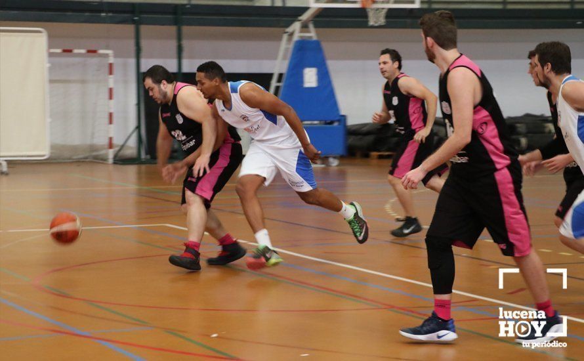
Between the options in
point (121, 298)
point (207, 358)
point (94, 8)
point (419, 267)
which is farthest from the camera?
point (94, 8)

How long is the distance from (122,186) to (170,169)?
11.9 meters

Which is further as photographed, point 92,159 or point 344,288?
point 92,159

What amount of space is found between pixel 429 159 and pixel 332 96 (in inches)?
856

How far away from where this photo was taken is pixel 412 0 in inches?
1105

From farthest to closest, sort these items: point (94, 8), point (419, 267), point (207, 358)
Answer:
point (94, 8) → point (419, 267) → point (207, 358)

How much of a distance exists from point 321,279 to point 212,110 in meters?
1.80

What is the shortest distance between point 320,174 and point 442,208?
18.4m

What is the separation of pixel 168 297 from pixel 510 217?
298 centimetres

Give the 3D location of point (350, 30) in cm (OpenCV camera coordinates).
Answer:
(152, -389, 3446)

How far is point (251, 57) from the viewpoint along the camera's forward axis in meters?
34.5

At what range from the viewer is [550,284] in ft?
32.8

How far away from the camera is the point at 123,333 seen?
779cm

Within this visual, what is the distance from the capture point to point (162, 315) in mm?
8545

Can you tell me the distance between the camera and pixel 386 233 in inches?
567

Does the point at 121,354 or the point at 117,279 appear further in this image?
the point at 117,279

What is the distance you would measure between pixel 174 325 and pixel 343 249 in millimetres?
4762

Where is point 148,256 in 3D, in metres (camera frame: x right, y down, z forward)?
(-1.30, 0.69, 12.03)

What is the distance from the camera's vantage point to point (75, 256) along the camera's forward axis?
1209 cm

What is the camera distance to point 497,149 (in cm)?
744

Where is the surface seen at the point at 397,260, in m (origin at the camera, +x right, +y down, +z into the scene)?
(0.94, 0.71, 11.77)

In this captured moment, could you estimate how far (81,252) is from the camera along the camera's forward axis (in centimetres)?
1242
